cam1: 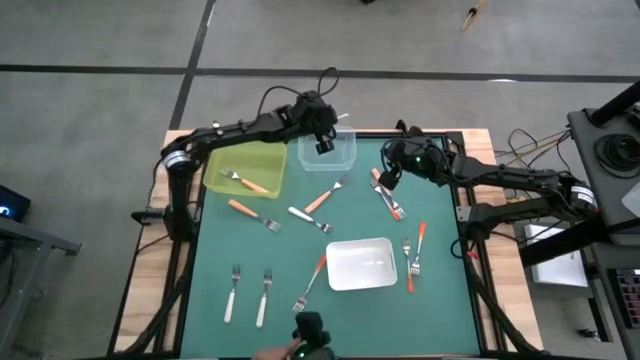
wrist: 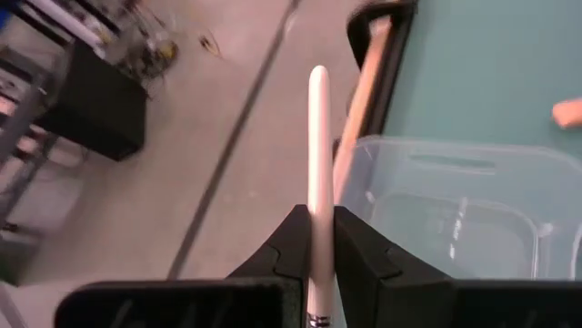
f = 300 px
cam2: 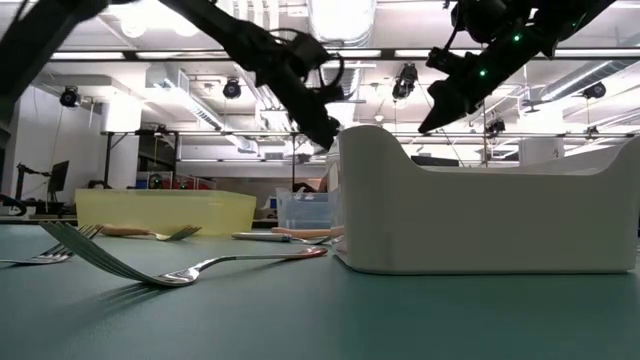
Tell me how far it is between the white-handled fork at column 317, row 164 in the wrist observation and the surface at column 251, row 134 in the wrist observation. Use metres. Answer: It's about 1.53 m.
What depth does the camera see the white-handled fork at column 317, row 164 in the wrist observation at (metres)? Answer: 0.10 m, roughly.
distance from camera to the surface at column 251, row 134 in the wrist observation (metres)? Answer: 1.61 m, roughly.
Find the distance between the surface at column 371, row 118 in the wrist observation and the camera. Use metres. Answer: Approximately 0.29 m.
